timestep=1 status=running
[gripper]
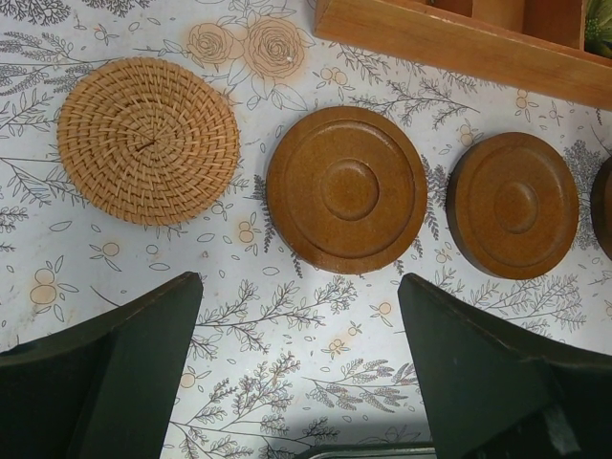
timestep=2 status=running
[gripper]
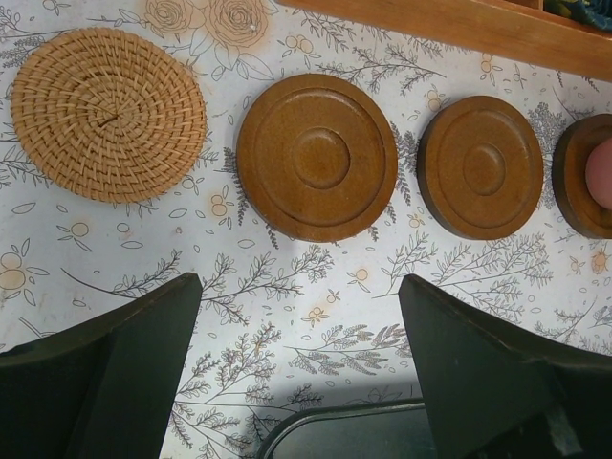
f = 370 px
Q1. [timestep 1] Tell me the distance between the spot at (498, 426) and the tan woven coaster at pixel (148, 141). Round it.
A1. 8 inches

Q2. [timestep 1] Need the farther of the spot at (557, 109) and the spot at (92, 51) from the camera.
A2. The spot at (557, 109)

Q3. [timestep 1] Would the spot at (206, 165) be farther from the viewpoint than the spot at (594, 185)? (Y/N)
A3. N

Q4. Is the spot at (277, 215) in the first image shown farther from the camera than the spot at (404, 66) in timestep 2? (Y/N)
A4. N

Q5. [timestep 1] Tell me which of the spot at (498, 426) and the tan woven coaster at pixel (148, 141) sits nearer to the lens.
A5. The spot at (498, 426)

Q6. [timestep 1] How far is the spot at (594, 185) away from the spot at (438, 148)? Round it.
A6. 6 inches

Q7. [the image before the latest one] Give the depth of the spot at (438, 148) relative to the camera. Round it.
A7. 11 inches

